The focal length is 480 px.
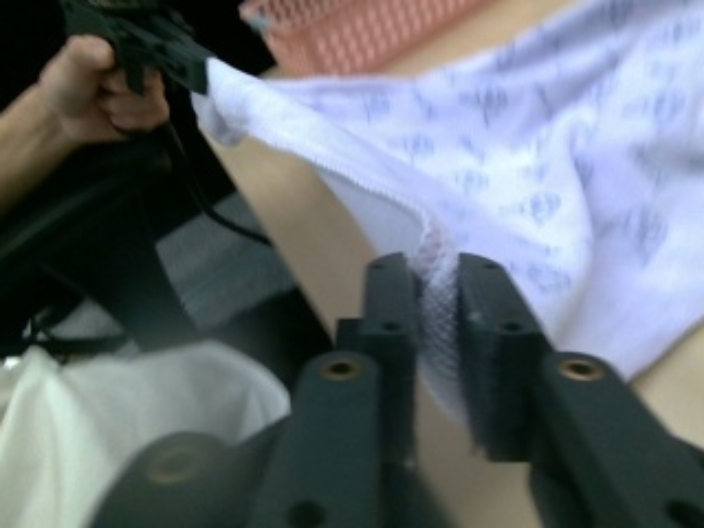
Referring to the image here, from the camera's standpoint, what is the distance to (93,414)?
0.301m

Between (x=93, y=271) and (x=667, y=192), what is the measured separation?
51.6 cm

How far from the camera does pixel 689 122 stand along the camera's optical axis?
25.0cm

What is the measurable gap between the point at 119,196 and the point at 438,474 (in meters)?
0.402

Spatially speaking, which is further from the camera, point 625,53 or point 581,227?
point 625,53

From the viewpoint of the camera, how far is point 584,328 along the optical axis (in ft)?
0.679

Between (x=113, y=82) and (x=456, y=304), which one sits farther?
(x=113, y=82)

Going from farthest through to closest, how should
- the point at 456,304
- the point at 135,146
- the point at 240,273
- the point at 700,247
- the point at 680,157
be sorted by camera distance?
the point at 240,273 > the point at 135,146 > the point at 680,157 > the point at 700,247 > the point at 456,304

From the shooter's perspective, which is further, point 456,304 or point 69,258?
point 69,258

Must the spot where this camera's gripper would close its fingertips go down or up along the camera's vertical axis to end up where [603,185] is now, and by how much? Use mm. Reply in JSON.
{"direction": "up", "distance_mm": 52}

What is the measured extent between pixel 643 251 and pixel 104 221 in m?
0.464

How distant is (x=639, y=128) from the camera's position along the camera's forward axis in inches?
10.29

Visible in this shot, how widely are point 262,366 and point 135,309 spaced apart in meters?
0.248

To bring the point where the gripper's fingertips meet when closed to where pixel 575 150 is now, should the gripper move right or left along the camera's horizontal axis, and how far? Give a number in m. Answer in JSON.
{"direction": "right", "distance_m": 0.116}

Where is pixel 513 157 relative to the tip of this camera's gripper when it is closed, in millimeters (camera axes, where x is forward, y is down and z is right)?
(179, -75, 83)

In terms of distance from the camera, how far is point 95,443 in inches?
11.04

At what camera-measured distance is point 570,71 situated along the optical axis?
309 millimetres

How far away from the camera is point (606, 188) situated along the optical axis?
25.2 centimetres

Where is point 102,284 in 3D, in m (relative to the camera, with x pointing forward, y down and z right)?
(0.528, 0.022, -0.265)

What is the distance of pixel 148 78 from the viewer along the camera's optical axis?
36.5 cm

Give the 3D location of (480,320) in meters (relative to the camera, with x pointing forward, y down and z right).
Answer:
(0.080, 0.010, 0.022)

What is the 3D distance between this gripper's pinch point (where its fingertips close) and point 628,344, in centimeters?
13.2

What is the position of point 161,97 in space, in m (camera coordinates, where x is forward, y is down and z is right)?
(0.400, -0.135, -0.154)

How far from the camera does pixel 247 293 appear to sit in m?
1.547

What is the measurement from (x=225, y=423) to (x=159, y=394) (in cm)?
4.7

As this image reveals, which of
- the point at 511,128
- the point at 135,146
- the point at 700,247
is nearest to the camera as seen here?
the point at 700,247

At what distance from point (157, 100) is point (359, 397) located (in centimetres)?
40.0
